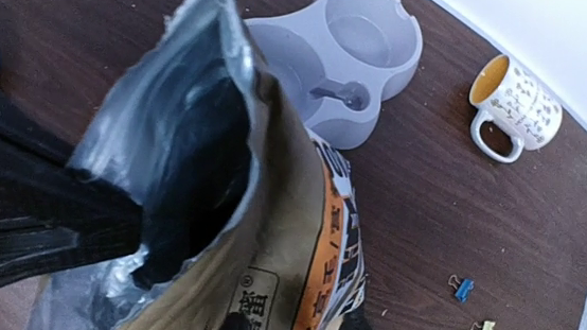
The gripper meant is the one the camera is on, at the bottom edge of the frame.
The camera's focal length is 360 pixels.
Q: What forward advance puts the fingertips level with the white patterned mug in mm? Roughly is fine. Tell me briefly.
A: 322 mm.
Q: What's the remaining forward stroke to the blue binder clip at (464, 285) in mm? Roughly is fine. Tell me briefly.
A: Approximately 208 mm.
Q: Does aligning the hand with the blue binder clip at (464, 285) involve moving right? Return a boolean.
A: true
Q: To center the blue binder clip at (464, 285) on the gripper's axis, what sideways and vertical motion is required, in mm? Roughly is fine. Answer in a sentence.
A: Shift 210 mm right and 231 mm down.
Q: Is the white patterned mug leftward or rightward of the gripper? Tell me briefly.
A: Hmm, right.
